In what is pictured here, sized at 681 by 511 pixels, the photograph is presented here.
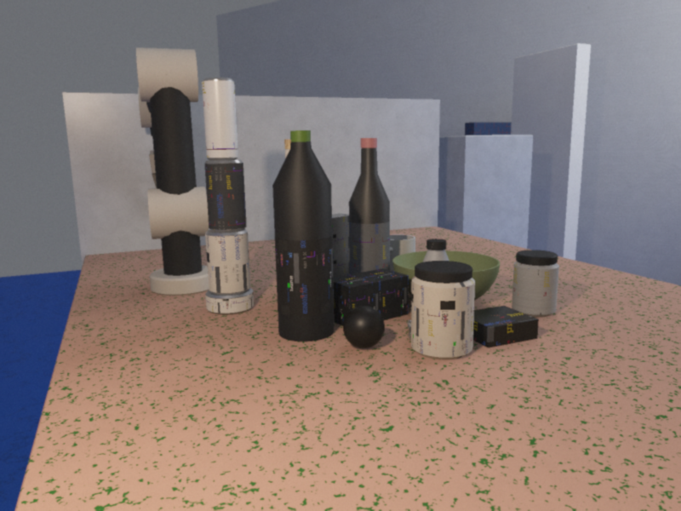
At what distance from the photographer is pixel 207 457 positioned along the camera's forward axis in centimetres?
51.3

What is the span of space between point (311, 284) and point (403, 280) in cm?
19.1

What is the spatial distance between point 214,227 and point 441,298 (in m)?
0.427

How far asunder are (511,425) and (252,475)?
270mm

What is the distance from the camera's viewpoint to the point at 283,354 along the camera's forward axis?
2.505 feet

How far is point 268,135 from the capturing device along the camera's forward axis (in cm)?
164.3

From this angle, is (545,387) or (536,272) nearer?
(545,387)

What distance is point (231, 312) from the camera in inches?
37.20

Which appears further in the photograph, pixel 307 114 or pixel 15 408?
pixel 15 408

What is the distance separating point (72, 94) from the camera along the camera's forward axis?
1.426 m

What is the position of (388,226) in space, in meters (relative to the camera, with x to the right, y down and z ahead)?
(0.088, -0.052, 0.991)

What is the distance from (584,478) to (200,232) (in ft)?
2.734

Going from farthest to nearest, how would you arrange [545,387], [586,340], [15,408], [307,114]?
[15,408] → [307,114] → [586,340] → [545,387]

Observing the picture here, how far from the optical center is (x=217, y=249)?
926mm

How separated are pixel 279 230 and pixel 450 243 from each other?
0.905 meters

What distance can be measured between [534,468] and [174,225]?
0.806 m

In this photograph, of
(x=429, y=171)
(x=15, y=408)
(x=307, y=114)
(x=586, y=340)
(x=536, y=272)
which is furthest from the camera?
(x=15, y=408)

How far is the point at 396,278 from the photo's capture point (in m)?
0.905

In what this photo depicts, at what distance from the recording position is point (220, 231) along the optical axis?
0.930 meters

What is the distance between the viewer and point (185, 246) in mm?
1088

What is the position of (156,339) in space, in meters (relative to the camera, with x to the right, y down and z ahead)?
(-0.285, 0.130, 0.833)

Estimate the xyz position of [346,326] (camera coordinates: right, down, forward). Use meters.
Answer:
(0.008, 0.101, 0.766)
